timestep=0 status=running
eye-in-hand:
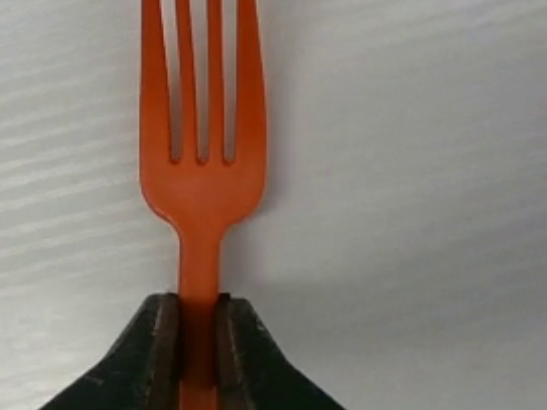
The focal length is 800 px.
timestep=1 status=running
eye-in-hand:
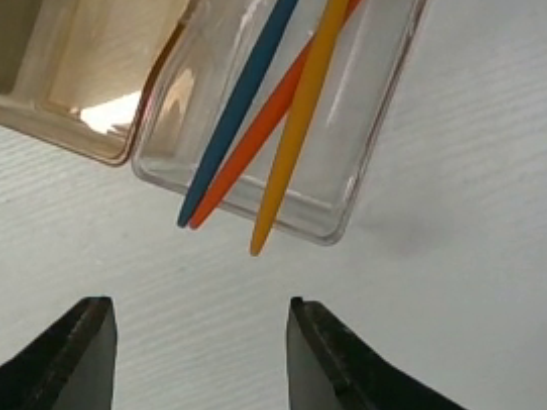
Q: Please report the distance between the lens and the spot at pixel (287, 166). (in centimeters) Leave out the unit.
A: 27.2
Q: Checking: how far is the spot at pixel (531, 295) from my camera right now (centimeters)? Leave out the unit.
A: 32.6
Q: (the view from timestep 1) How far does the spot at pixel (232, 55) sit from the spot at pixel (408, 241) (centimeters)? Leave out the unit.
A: 10.8
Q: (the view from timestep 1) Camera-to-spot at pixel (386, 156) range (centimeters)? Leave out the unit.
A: 33.4
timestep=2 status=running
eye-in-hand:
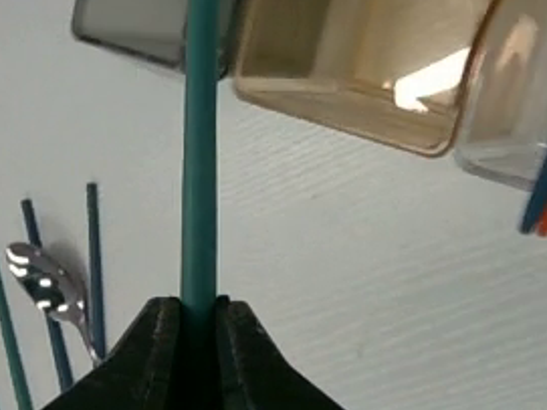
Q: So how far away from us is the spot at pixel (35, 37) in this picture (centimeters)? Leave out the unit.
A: 41.7
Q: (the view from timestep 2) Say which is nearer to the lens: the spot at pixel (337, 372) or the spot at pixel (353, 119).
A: spot at pixel (353, 119)
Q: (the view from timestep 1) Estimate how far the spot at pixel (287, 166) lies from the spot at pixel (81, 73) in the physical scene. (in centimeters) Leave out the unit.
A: 13.1
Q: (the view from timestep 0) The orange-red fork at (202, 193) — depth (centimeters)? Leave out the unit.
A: 14.0
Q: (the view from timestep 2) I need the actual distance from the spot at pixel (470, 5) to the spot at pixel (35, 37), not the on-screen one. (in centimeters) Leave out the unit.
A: 23.5
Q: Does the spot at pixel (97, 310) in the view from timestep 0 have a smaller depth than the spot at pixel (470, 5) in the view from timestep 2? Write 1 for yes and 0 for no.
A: 1
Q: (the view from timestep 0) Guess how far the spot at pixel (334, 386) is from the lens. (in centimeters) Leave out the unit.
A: 16.3
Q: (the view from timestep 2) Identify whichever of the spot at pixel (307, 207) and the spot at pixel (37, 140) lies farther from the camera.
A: spot at pixel (37, 140)
